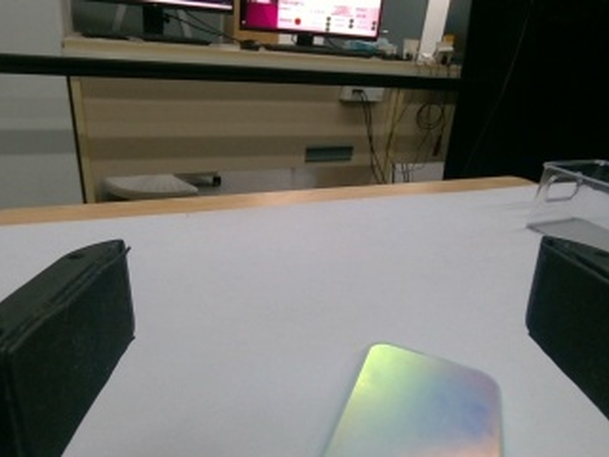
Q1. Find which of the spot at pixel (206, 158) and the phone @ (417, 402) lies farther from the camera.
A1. The spot at pixel (206, 158).

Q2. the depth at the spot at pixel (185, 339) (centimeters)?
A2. Looks like 24.9 cm.

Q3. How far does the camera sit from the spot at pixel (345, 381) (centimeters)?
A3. Its depth is about 23.2 cm.

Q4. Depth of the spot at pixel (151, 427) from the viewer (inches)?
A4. Its depth is about 7.5 in.

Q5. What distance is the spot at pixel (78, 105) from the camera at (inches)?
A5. About 47.8 in from the camera.

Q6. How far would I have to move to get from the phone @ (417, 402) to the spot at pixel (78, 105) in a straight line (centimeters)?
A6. Somewhere around 132.2 cm.

